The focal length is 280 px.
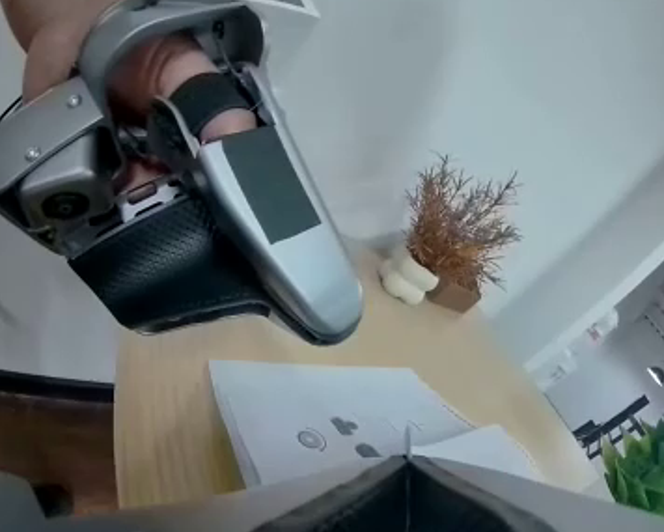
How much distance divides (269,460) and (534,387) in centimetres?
85.2

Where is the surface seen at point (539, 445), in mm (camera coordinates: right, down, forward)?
(400, 352, 382)

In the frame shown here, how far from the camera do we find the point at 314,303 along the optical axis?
9.4 centimetres

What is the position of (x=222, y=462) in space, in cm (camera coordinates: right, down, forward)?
(-7.5, 11.6, 15.1)

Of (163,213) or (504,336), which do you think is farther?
(504,336)

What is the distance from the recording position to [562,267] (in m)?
1.07

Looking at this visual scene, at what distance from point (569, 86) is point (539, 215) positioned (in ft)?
1.45

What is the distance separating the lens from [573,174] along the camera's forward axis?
69.7 centimetres

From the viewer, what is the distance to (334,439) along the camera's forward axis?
0.17 m

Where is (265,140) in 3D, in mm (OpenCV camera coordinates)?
(-22, -40, 93)

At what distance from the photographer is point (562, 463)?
36.6 centimetres

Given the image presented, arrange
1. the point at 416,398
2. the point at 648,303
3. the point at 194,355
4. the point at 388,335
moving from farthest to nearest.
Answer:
the point at 648,303, the point at 388,335, the point at 416,398, the point at 194,355

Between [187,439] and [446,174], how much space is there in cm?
47.8

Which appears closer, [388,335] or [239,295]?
[239,295]

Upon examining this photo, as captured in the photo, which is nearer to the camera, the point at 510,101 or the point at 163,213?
the point at 163,213

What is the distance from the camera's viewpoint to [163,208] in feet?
0.40

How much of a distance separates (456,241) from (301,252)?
40.6cm

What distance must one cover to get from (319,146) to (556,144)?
640mm

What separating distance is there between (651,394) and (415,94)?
5646mm

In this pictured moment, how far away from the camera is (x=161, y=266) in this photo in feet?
0.39

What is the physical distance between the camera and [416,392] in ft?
0.99

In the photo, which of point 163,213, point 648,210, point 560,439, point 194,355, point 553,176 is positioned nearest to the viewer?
point 163,213

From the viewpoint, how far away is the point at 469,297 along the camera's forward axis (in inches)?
26.79
